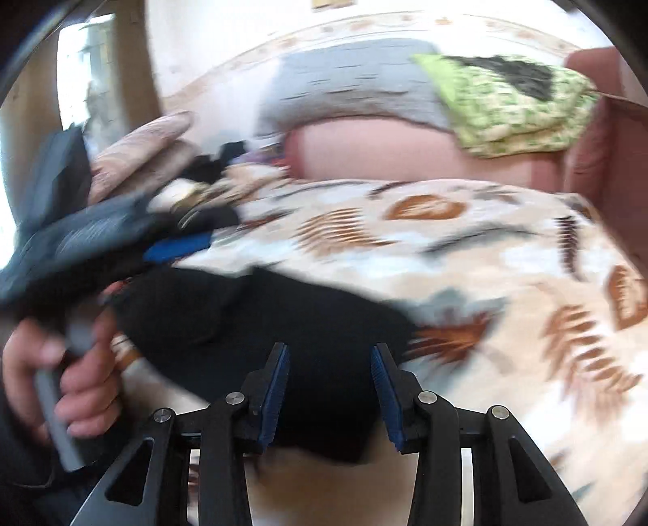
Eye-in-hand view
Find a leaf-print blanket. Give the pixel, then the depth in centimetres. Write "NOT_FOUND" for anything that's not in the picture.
(x=465, y=250), 29.5 cm
